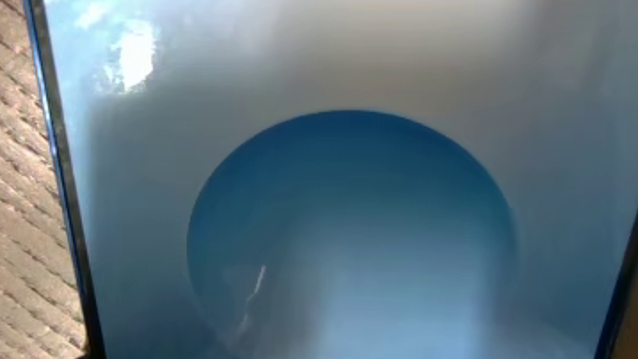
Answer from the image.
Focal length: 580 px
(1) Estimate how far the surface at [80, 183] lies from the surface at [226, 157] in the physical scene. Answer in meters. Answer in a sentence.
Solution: The direct distance between the surface at [226, 157] and the surface at [80, 183] works out to 0.020 m.
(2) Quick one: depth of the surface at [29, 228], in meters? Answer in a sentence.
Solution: From the lens, the surface at [29, 228] is about 0.087 m away.
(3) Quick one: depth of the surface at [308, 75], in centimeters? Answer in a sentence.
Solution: The surface at [308, 75] appears at a camera distance of 6.9 cm.
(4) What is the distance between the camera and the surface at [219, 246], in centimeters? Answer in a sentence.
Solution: In camera coordinates, the surface at [219, 246] has a depth of 7.9 cm.
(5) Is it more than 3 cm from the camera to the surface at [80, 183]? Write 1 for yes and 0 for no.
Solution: 1
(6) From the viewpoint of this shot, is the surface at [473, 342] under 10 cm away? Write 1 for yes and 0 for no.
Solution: 1
